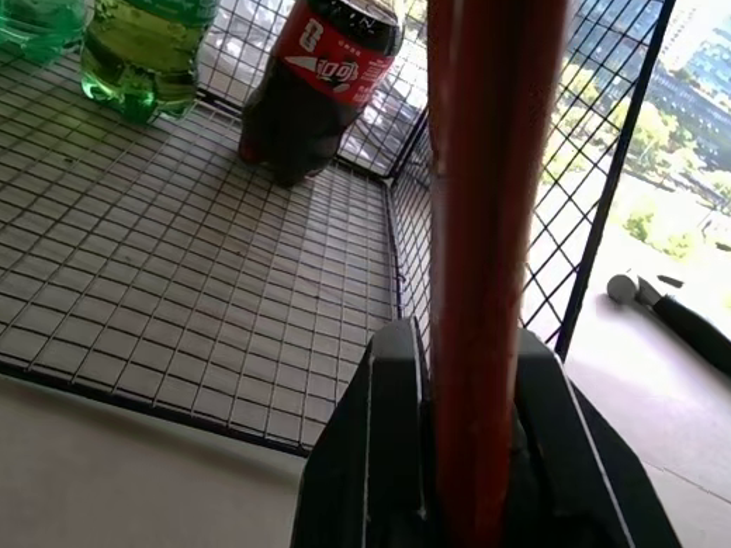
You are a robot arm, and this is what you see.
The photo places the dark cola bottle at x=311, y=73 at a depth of 11.3 in.
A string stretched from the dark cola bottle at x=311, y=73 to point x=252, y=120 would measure 1.9 in.
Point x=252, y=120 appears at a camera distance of 12.3 in.
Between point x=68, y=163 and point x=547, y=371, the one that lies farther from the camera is point x=68, y=163.
